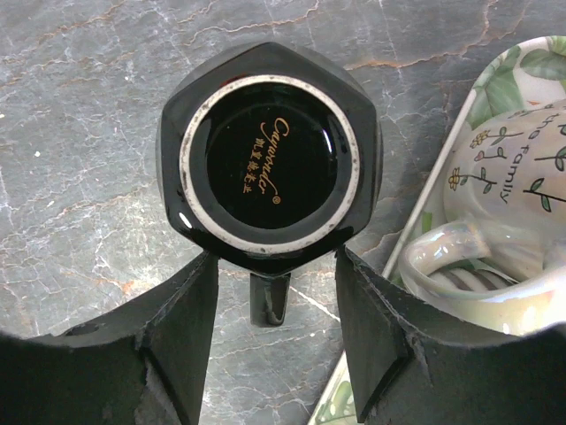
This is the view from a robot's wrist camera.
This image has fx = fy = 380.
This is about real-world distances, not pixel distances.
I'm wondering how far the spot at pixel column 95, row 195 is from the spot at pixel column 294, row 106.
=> I'd say 15.2 cm.
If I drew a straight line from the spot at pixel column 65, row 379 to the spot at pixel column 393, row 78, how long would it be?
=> The distance is about 20.3 cm.
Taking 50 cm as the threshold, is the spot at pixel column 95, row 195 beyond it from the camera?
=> no
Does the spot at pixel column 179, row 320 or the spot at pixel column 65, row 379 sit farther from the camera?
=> I think the spot at pixel column 179, row 320.
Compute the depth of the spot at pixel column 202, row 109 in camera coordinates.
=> It's roughly 9.9 cm from the lens.
